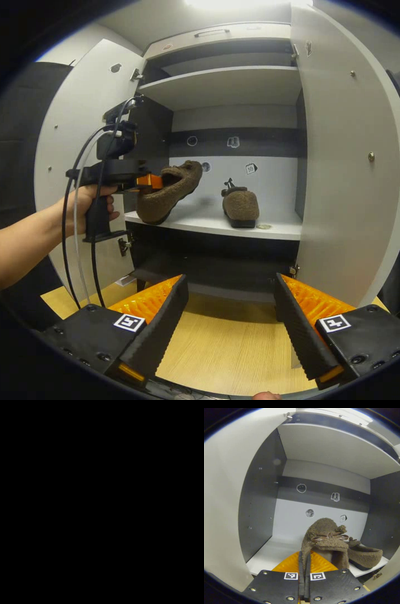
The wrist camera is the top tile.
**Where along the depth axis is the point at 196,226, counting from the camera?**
41.0 cm.

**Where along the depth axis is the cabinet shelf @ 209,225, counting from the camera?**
41.7 cm.

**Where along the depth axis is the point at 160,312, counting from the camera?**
8.4 cm.

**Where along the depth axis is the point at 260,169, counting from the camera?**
59.4 cm.

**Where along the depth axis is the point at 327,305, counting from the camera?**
6.9 cm.

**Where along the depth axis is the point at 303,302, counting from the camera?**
8.0 cm.

